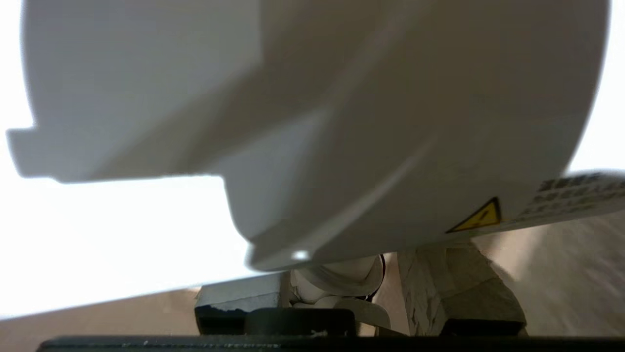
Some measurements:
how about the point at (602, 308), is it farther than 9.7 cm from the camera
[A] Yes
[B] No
[A]
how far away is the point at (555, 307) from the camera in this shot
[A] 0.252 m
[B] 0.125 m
[A]
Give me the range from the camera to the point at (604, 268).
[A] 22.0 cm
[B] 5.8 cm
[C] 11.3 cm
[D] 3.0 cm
[A]
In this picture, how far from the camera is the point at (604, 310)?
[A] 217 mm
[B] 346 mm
[A]
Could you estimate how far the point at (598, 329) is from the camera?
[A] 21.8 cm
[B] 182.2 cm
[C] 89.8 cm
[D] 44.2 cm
[A]
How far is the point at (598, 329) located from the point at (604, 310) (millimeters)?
14 mm.
